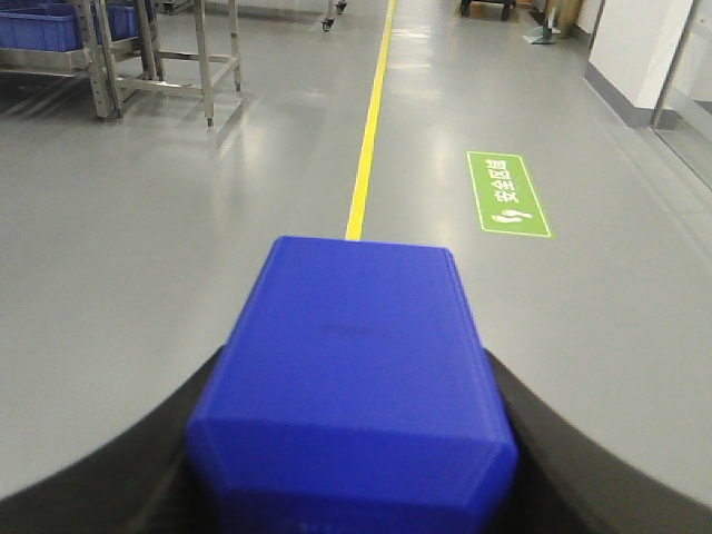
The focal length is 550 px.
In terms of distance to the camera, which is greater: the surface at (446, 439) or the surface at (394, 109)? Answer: The surface at (394, 109)
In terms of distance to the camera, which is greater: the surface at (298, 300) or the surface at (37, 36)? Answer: The surface at (37, 36)
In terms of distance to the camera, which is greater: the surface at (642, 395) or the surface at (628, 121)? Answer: The surface at (628, 121)
